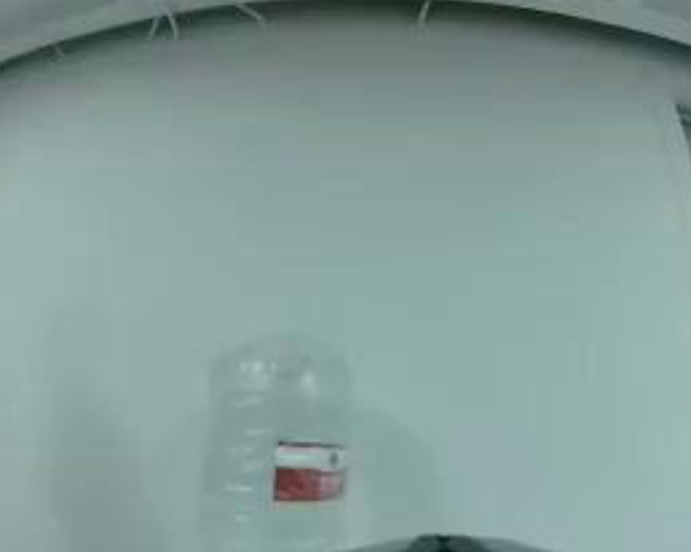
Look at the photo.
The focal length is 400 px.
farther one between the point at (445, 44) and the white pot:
not in frame
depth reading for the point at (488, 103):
49.2 in
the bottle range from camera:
24.5 in
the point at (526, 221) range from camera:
41.1 in
